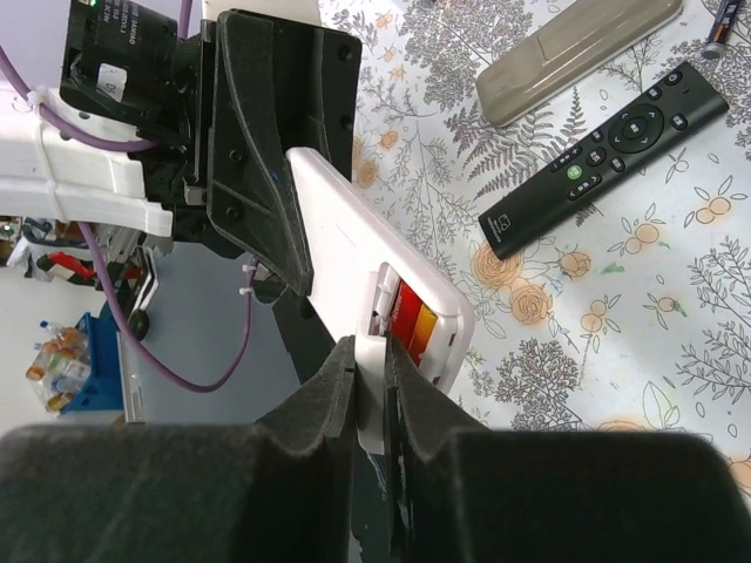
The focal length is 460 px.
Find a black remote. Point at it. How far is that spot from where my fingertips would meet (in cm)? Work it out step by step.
Where the fingertips would meet: pixel (371, 346), depth ≈ 14.9 cm
Black remote: pixel (682, 102), depth ≈ 25.3 cm
Forward = object depth − fingertip depth = 25.3 − 14.9 = 10.4 cm
Right of the fingertips ≈ 17.2 cm
Down from the fingertips ≈ -12.1 cm
Straight-line distance = √(forward² + right² + down²) = √(10.4² + 17.2² + (-12.1)²) = 23.5 cm
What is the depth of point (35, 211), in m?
0.357
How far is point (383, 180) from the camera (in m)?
0.432
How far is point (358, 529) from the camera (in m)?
0.384
